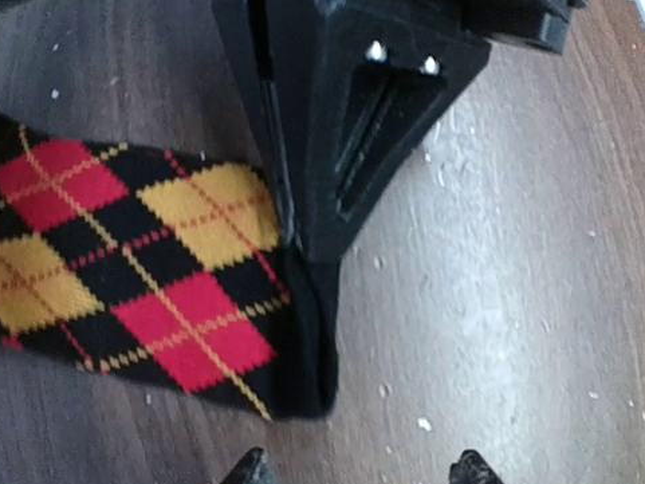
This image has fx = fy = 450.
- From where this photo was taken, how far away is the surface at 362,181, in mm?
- approx. 128 mm
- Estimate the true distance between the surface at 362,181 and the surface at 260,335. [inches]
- approx. 2.2 in
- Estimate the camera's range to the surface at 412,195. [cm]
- approx. 15.3 cm
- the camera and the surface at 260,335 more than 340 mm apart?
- no
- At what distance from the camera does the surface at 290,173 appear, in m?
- approx. 0.114 m
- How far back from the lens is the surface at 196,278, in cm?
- approx. 13.9 cm
